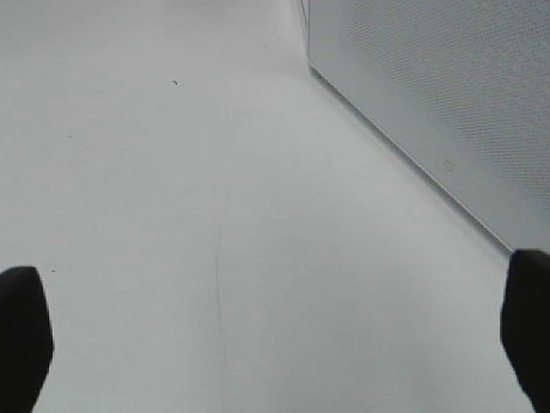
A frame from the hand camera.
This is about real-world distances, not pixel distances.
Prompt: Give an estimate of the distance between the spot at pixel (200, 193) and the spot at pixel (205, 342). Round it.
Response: 5 inches.

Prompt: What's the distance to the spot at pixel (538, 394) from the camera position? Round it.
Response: 4 inches.

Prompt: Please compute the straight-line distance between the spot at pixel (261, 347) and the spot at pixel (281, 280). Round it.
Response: 2 inches.

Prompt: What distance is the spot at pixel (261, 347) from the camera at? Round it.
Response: 15 inches.

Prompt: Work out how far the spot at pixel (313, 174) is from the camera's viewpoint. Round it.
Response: 18 inches.

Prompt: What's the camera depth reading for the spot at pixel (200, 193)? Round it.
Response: 18 inches.

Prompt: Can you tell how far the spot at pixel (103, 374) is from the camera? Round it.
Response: 15 inches.

